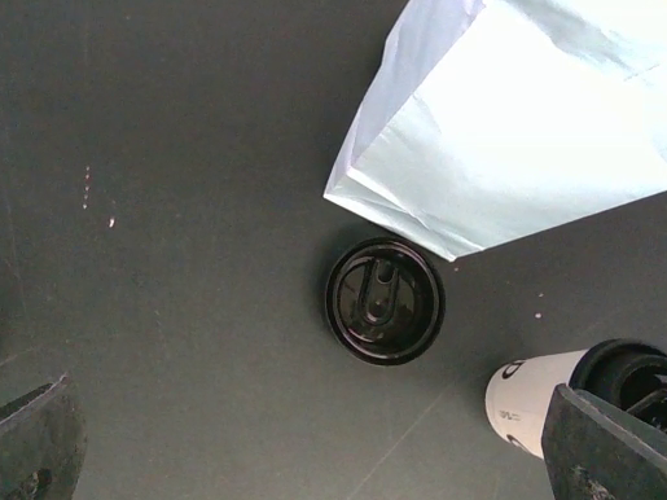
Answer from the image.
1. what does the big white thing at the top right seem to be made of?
paper
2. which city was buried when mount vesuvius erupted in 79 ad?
pompeii was buried by the eruption, along with nearby towns like herculaneum.
3. Find the depth of the surface at (241, 25). (in millimetres) No need to be exact. Digits only.
397
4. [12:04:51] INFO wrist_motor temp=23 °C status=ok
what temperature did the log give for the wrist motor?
23 °c
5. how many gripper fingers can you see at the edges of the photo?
two
6. Tell me the distance from the viewpoint to the loose black lid seen at (385, 301). (in millimetres) No need to be exact. Digits only.
377
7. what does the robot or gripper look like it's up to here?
it seems to be reaching down to pick up or sort items on a dark surface.
